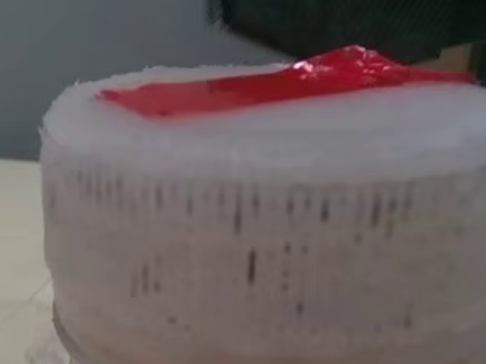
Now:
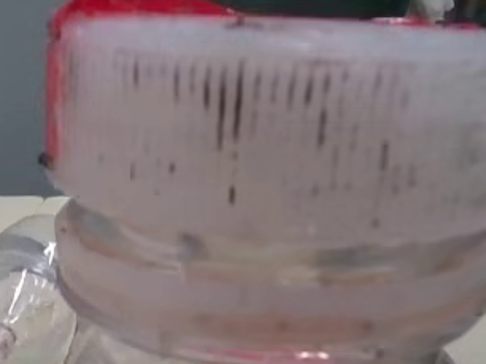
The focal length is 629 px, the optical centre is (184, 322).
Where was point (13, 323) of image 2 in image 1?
hidden
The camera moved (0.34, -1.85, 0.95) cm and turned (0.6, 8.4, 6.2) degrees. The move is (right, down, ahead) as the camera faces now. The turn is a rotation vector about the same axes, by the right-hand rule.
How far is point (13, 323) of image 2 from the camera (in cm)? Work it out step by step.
Same point in image 1: hidden, so can't triangulate
Depth ≈ 33.4 cm
